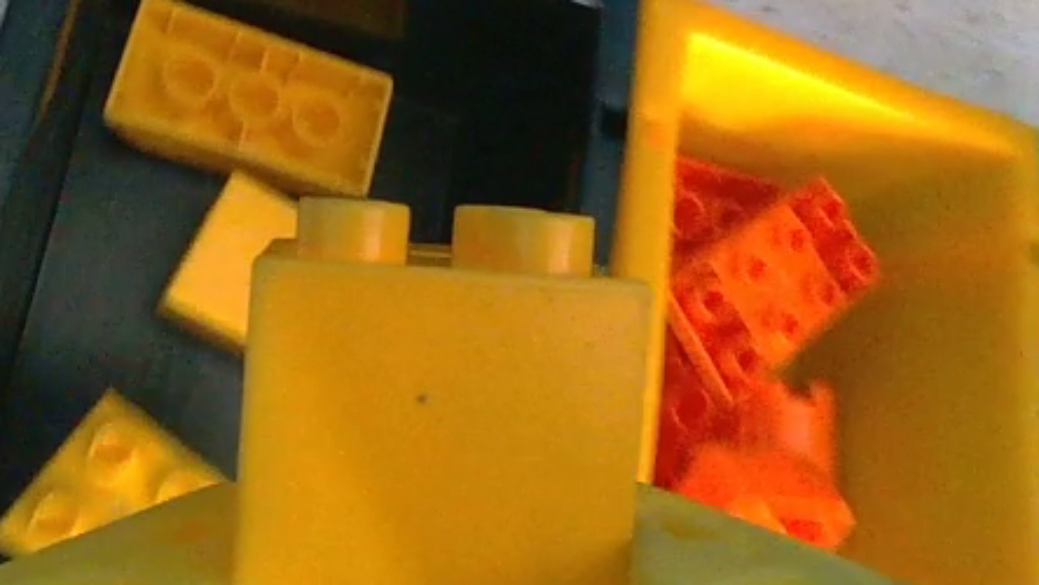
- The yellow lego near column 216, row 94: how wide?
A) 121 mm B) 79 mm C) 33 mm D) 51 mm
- C)
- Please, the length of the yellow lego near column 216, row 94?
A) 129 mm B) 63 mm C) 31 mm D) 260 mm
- B)
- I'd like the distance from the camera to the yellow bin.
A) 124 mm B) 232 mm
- B)
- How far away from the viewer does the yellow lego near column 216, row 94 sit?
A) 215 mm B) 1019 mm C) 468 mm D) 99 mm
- A)
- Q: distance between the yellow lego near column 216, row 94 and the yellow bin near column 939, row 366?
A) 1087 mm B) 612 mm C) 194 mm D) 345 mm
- C)
